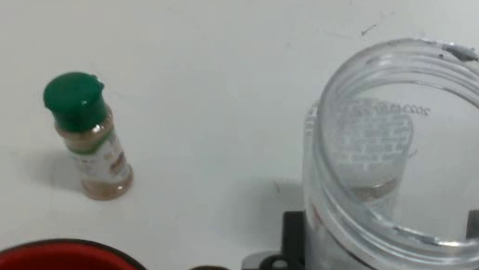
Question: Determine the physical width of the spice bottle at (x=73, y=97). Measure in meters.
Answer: 0.034m

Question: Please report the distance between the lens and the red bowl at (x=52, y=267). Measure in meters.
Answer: Around 0.353m.

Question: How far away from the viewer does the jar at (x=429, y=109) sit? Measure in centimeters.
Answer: The depth is 18.5cm.

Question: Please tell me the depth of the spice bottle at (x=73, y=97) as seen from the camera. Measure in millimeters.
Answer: Around 368mm.

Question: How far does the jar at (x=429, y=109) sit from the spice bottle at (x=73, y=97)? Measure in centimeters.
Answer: The distance is about 26.5cm.

